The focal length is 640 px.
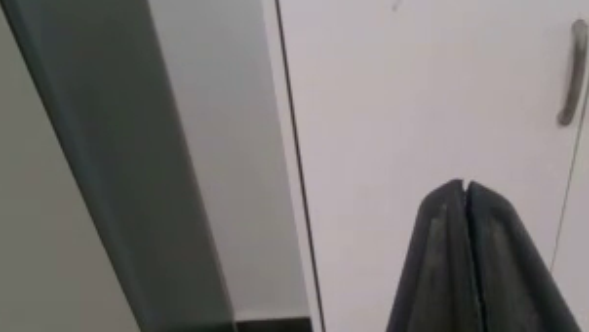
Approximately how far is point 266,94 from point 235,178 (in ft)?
0.478

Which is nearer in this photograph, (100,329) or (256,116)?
(100,329)

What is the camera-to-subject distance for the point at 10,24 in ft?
1.690

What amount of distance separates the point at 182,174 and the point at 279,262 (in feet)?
0.773

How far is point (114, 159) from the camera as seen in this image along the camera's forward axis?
0.661m

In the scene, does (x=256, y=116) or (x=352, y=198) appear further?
(x=256, y=116)

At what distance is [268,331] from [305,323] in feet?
0.223

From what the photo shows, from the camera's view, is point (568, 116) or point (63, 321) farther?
point (63, 321)

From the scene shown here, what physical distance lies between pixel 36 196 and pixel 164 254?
0.209 m

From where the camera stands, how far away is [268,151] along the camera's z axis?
89.7 centimetres

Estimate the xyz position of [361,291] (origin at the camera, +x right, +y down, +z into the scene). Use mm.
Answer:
(71, 132, 661)

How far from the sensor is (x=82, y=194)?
0.605 m

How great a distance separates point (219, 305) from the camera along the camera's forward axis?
3.307ft

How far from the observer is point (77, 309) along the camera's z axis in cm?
69.1

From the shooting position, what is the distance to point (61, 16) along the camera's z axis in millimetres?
575

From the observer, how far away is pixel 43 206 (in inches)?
24.07

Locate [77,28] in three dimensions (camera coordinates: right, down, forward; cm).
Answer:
(-18.1, -11.5, 60.2)

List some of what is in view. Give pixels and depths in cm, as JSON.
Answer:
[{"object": "white cabinet", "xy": [437, 106], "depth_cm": 52.8}]
